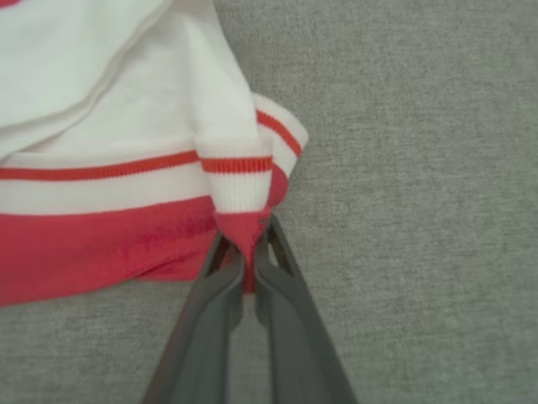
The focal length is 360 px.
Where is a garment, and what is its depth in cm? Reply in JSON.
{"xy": [36, 159], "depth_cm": 9.8}
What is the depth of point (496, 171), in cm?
12.0
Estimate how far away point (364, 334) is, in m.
0.103
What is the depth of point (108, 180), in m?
0.098
